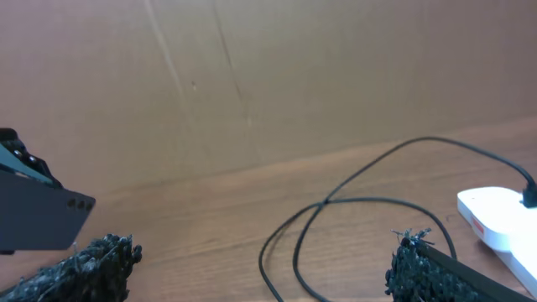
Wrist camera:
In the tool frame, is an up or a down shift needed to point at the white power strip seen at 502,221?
Down.
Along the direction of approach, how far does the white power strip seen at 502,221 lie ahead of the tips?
Roughly 0.143 metres.
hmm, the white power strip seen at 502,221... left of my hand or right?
Right.
